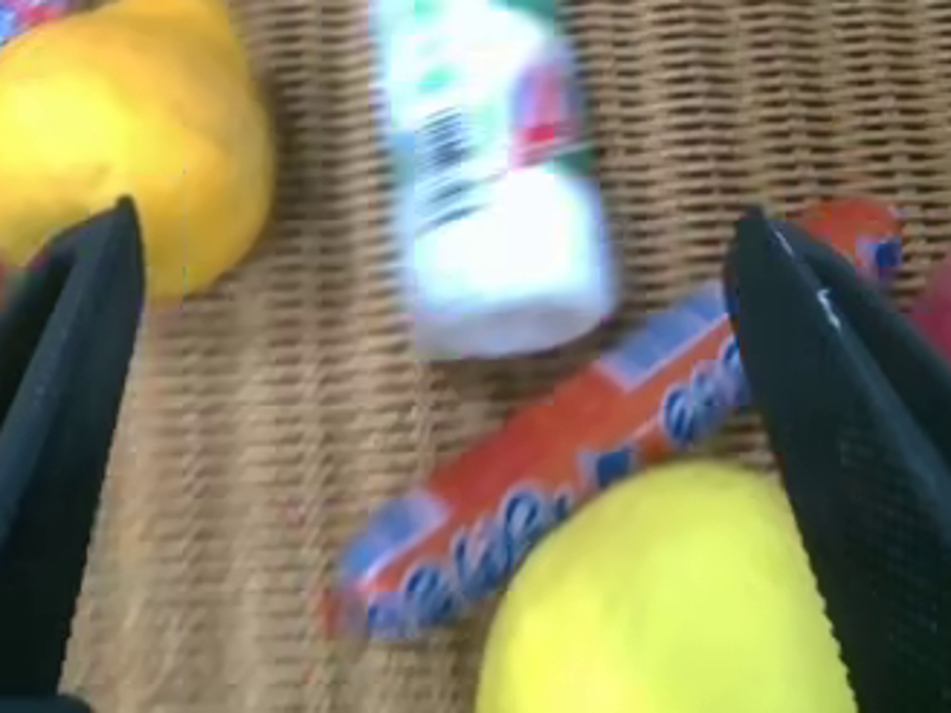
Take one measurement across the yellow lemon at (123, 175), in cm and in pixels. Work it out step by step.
True span ≈ 6.8 cm
Edges: (69, 18), (166, 300)
Span in the image = √((166 - 69)² + (300 - 18)²) = 298 px
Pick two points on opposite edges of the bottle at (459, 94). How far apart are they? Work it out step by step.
True span ≈ 4.7 cm
Edges: (383, 107), (571, 76)
Span in the image = √((571 - 383)² + (107 - 76)²) = 191 px
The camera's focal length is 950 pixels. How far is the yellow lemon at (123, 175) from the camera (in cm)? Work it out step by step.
Distance = focal length · true span / span in the image = 950 · 6.8 / 298 = 21.7 cm
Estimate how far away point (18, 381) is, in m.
0.099
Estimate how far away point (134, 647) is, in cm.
22.1
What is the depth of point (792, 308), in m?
0.111
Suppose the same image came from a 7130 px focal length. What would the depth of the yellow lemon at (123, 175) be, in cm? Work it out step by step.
Distance = focal length · true span / span in the image = 7130 · 6.8 / 298 = 162.7 cm
